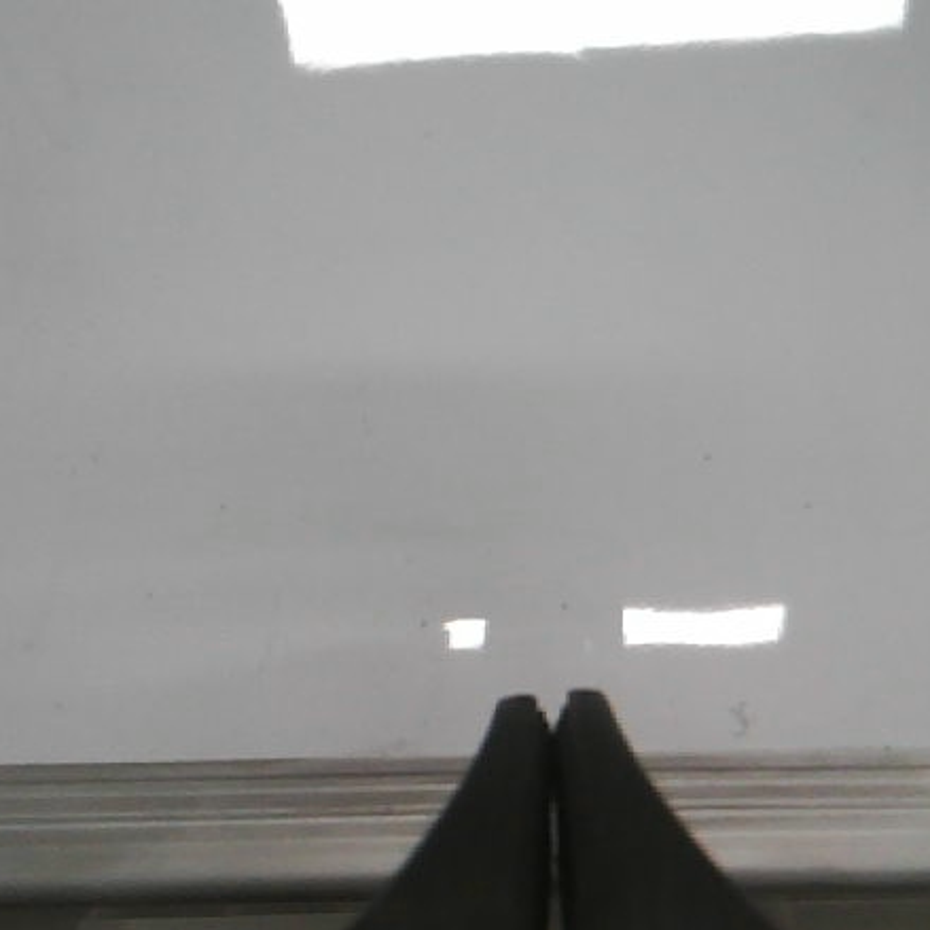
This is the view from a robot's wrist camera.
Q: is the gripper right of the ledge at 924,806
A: no
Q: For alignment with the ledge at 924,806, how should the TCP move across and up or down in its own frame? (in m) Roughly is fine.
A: right by 0.06 metres, down by 0.03 metres
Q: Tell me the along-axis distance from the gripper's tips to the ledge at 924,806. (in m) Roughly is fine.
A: 0.03 metres
